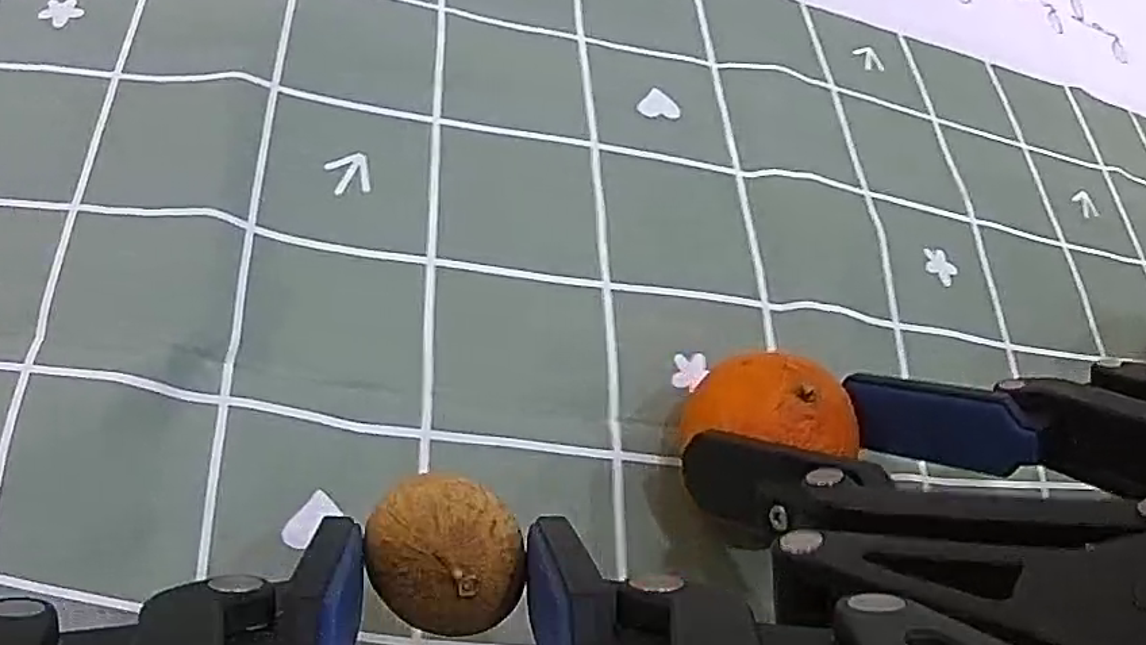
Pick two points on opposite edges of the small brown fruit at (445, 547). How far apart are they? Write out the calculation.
Real size ≈ 2.5 cm
Endpoints: (445, 473), (445, 637)
Size in pixels = 637 − 473 = 164 px
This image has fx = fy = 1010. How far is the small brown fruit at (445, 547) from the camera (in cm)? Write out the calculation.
Distance = focal length × real size / size in pixels = 1010 × 2.5 / 164 = 15.4 cm
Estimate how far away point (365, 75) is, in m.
0.294
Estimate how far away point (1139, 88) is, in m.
0.414
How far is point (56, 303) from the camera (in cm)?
23.1
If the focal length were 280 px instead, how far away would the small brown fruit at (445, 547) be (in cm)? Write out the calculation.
Distance = focal length × real size / size in pixels = 280 × 2.5 / 164 = 4.3 cm
